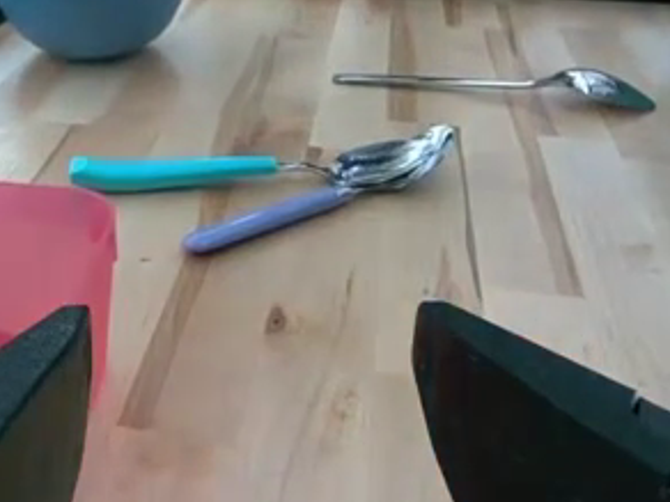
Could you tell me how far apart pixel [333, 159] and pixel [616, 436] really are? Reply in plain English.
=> Measured point to point, pixel [333, 159] and pixel [616, 436] are 349 millimeters apart.
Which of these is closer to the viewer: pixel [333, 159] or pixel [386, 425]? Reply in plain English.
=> The nearer to the camera, of pixel [333, 159] and pixel [386, 425], is pixel [386, 425].
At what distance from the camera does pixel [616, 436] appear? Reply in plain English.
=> The distance between the lens and pixel [616, 436] is 74 millimeters.
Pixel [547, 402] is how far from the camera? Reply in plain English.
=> From where the picture was taken, pixel [547, 402] is about 81 millimeters away.
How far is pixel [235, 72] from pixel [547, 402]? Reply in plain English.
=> The distance of pixel [235, 72] from pixel [547, 402] is about 470 millimeters.
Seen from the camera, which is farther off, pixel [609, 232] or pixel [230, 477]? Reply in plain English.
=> Comparing how far pixel [609, 232] and pixel [230, 477] are from the camera, the farther is pixel [609, 232].
